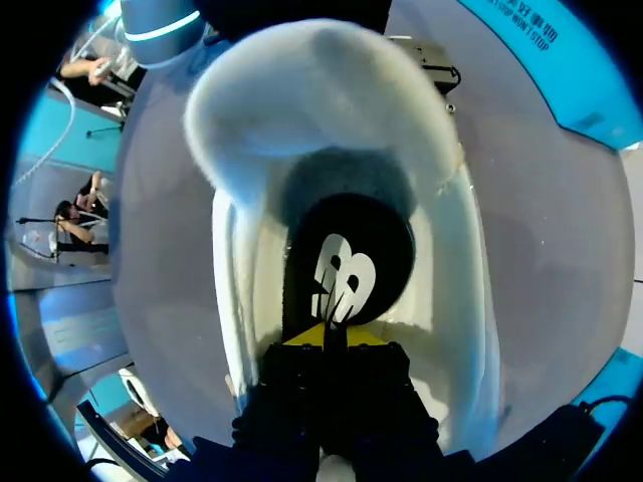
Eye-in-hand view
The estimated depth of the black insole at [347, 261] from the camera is 12 centimeters.
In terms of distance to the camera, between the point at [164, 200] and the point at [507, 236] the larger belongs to the point at [164, 200].
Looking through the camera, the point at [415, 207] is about 12 centimeters away.
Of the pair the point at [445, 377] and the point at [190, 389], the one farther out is the point at [190, 389].
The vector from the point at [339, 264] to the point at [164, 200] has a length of 19 centimeters.
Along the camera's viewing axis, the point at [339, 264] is 12 centimeters out.
